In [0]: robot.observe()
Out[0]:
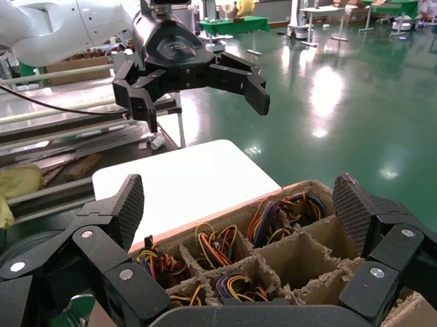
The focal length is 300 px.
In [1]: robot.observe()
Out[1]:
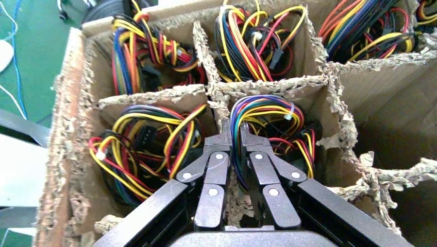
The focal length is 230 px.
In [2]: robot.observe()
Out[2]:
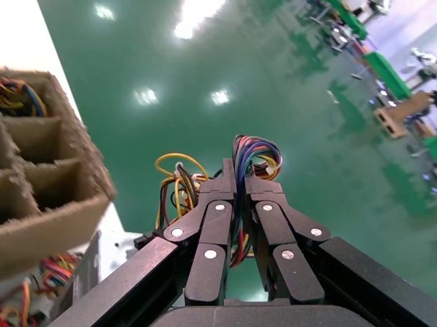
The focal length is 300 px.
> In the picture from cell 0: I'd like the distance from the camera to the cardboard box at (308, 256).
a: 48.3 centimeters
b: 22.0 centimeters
a
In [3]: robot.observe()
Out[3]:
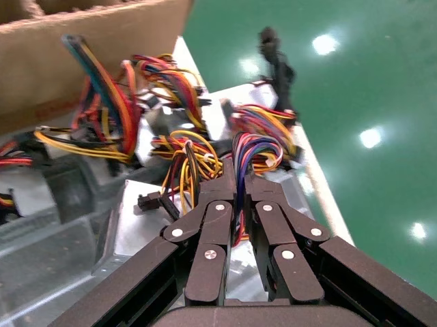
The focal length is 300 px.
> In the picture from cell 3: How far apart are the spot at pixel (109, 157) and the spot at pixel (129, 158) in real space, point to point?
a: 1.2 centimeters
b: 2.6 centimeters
b
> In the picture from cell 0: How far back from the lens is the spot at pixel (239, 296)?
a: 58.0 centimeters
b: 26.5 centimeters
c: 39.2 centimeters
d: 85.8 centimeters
c
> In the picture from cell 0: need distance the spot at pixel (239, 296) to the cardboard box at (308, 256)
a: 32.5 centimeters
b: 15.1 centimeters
b
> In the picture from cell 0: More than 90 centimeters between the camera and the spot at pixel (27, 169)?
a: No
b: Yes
b
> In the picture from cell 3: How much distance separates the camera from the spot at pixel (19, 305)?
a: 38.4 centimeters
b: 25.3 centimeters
a
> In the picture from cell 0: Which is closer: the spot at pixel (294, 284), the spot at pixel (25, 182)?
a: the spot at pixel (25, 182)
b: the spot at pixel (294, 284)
b
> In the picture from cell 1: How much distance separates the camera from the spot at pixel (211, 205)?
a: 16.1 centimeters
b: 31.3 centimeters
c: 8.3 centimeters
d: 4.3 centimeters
c
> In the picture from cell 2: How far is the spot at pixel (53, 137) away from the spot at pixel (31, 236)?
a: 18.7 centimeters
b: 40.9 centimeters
a
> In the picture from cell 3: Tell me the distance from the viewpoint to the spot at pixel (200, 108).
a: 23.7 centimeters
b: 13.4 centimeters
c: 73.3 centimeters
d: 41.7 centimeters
d
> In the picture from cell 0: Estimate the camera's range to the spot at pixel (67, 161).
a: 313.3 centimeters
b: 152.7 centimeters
b
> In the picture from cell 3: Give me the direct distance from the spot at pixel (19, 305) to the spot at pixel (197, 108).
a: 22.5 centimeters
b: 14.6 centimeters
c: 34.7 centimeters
c
